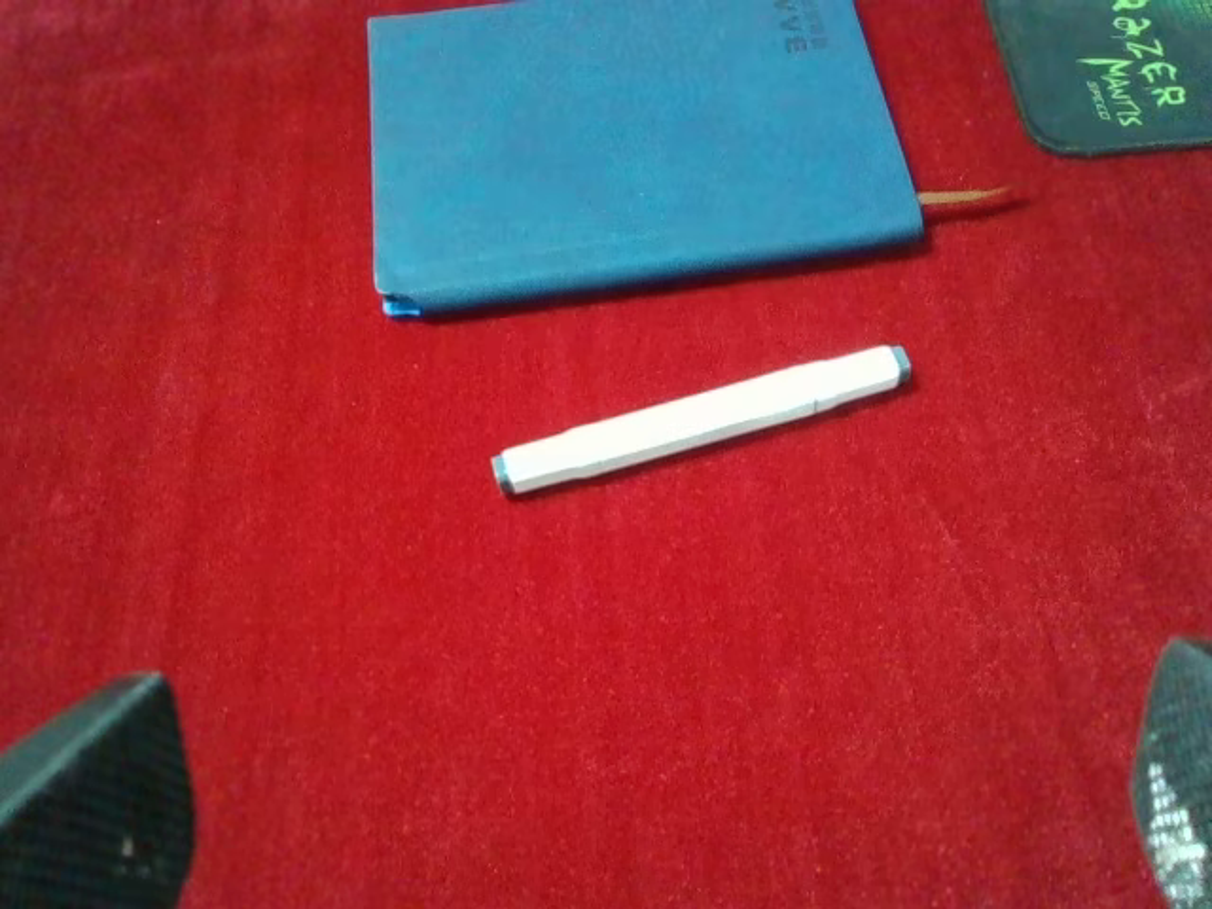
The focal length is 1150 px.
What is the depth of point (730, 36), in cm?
49.5
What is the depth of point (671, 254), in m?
0.438
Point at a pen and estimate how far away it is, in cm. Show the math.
Position in the image: (701, 419)
Edges: (495, 478), (909, 361)
Span in pixels = sqrt((909 - 495)^2 + (478 - 361)^2) = 430 px
True span: about 15.2 cm
Depth = focal length * true span / span in pixels = 1150 * 15.2 / 430 = 40.7 cm
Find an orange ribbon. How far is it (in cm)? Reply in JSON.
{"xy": [966, 196], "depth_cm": 44.6}
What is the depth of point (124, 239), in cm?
48.2
